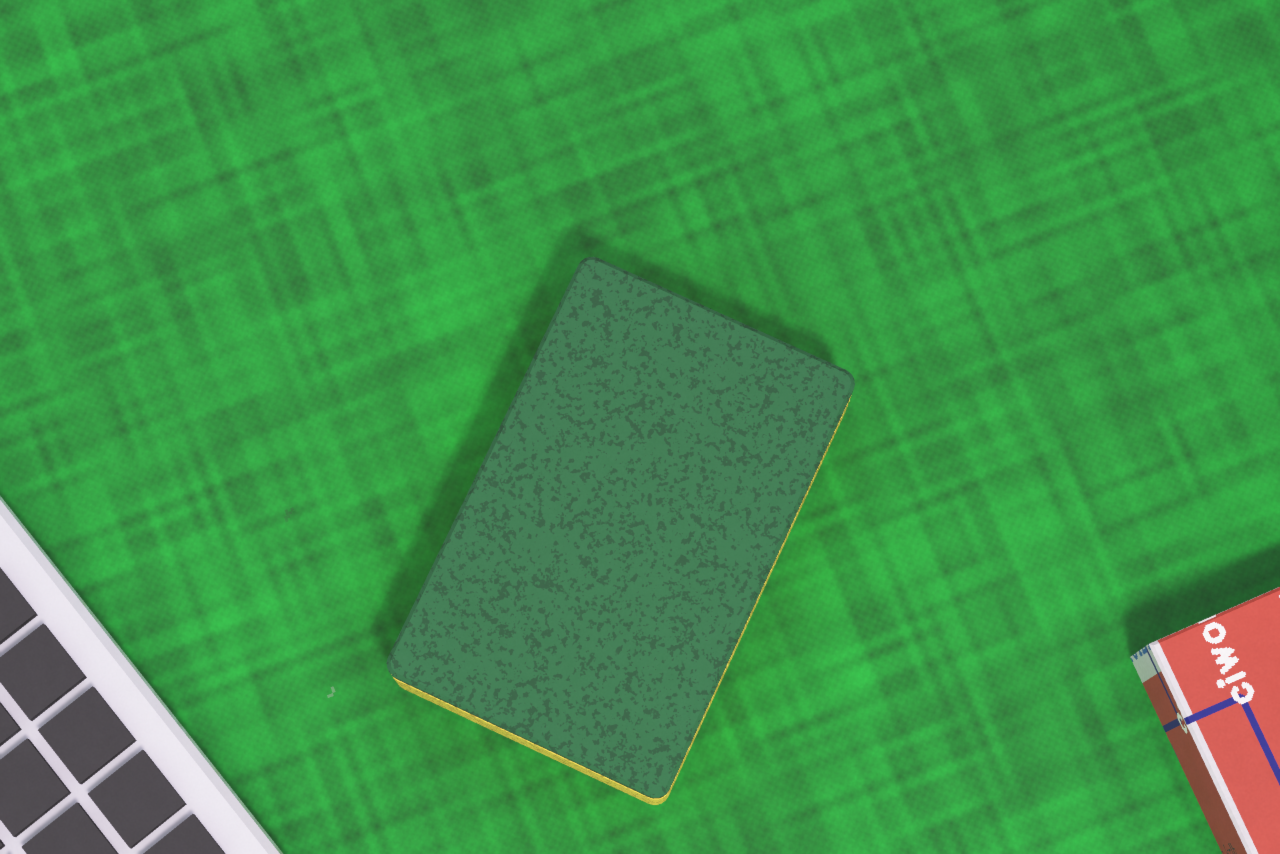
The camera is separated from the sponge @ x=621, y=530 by 26 inches.
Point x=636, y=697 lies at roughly 25 inches from the camera.
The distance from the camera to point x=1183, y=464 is 27 inches.
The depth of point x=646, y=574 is 26 inches.
